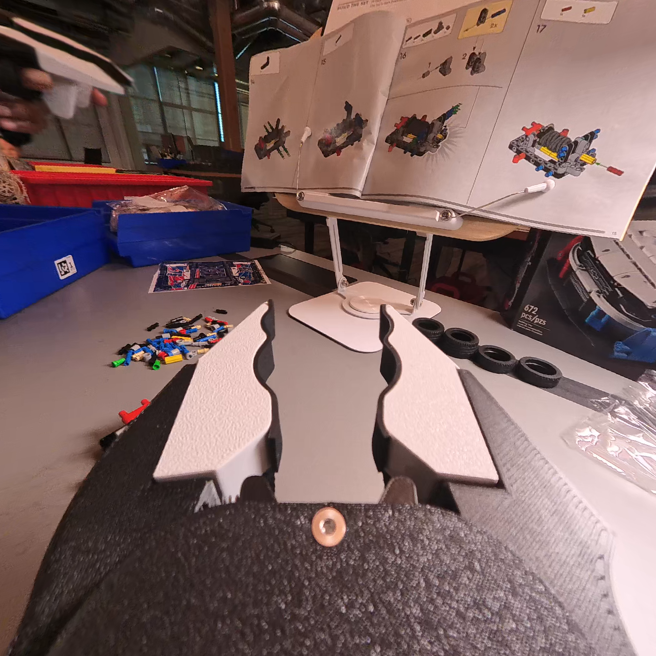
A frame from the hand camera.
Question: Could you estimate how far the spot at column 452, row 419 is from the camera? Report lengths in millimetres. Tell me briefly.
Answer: Depth: 73 millimetres.

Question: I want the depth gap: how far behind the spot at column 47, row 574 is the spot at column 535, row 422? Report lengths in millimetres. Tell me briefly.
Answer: The spot at column 535, row 422 sits 217 millimetres further back.

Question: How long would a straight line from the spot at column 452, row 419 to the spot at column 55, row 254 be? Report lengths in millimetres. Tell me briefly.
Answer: Roughly 599 millimetres.

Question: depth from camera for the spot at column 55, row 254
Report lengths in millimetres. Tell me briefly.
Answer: 439 millimetres, roughly.

